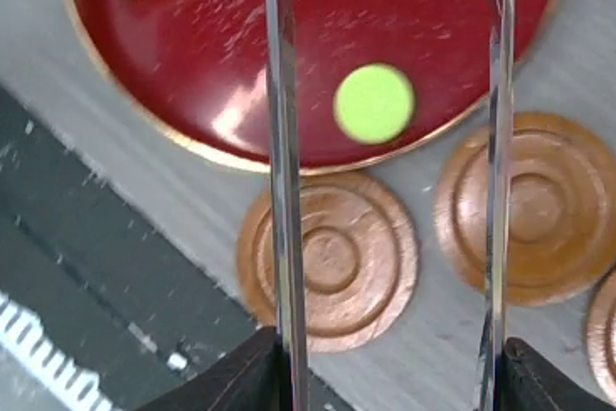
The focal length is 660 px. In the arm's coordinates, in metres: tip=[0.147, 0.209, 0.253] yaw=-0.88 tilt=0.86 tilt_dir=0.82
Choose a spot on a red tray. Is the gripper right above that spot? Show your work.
Red tray: at (401, 0)
Where the gripper would land: (454, 287)
Error right in the picture ≈ -0.031 m
Error up in the picture ≈ 0.165 m
Picture right, in the arm's axes = (cos(yaw), sin(yaw)) = (cos(-0.88), sin(-0.88)) = (0.637, -0.771)
Picture up, in the arm's axes = (-sin(yaw), cos(yaw)) = (0.771, 0.637)
Move = error right × picture right + error up × picture up = -0.031 × (0.637, -0.771) + 0.165 × (0.771, 0.637) = (0.107, 0.129) m
Target = tip + move = (0.147, 0.209) + (0.107, 0.129) = (0.254, 0.338) m
Length of the move = √(0.107² + 0.129²) = 0.168 m
Lined up (within 0.02 m)? 0.168 ≥ 0.02, so no
